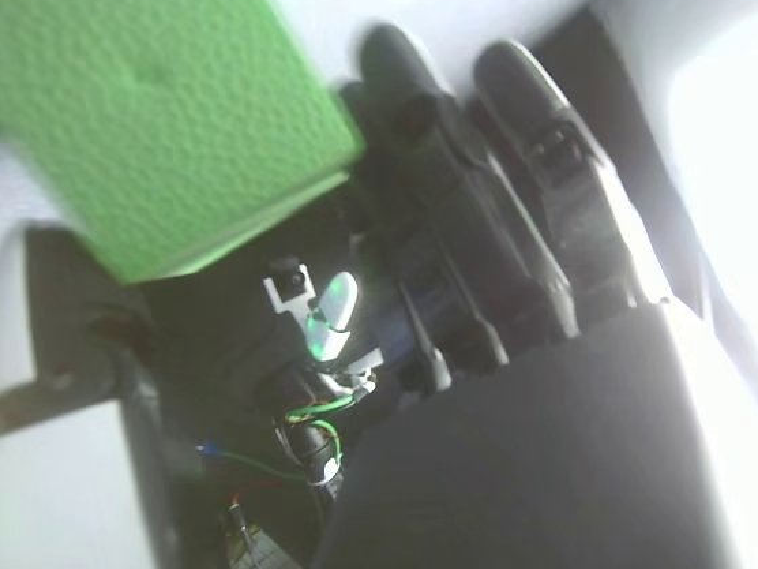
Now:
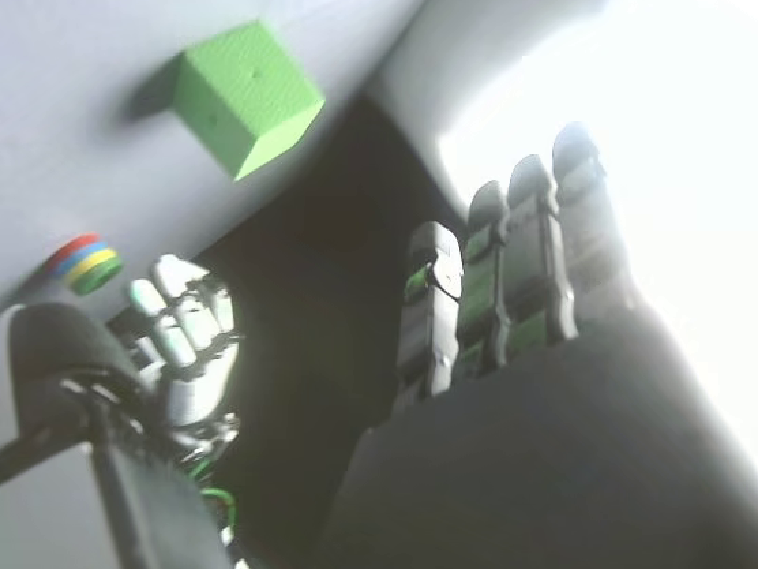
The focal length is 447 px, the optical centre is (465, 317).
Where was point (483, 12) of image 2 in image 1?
out of view
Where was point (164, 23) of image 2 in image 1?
out of view
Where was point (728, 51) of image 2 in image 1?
out of view
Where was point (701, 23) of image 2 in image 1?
out of view
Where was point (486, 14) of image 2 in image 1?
out of view
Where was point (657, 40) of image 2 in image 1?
out of view
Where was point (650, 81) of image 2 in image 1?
out of view
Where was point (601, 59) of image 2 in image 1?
out of view
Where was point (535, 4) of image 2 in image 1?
out of view
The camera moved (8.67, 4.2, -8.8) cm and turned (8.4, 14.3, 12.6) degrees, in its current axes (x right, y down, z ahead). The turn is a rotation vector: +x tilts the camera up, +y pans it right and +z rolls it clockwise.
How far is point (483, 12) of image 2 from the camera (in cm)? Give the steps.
Match in image 1: out of view, so can't triangulate
Estimated depth ≈ 47.8 cm
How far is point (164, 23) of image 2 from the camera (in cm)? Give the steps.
Match in image 1: out of view, so can't triangulate
Estimated depth ≈ 22.4 cm
